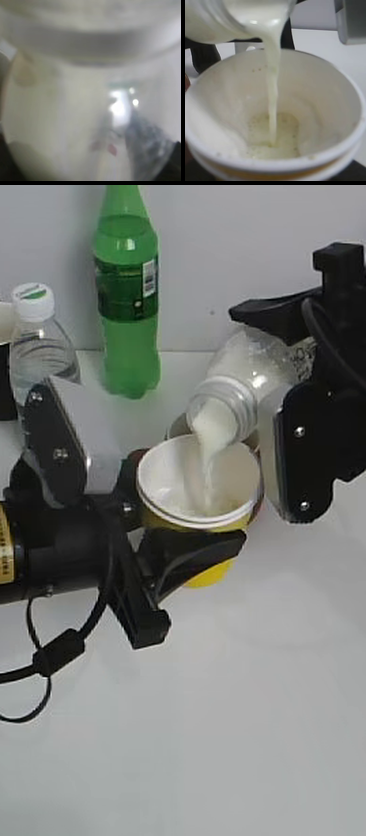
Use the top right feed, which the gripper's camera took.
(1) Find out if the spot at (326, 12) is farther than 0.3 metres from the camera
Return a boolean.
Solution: True
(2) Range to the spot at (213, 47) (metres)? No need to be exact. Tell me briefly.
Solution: 0.41 metres from the camera.
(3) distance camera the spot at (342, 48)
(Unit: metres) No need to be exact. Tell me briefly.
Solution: It's roughly 0.48 metres from the lens.
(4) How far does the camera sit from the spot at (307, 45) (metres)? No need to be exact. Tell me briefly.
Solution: I'd say 0.51 metres.
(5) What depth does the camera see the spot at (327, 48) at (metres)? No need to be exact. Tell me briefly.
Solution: 0.49 metres, roughly.
